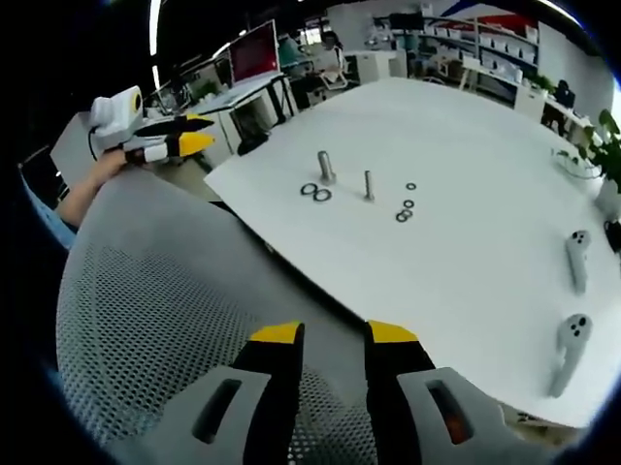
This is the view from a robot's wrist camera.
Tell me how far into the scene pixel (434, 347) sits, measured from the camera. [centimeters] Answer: Estimated at 19.0 cm.
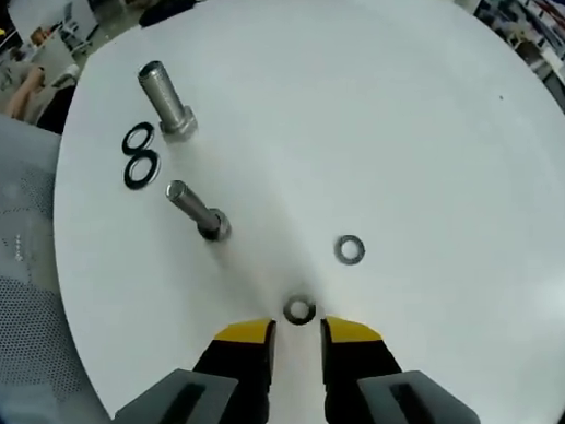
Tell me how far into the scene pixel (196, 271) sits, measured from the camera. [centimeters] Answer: Estimated at 13.3 cm.
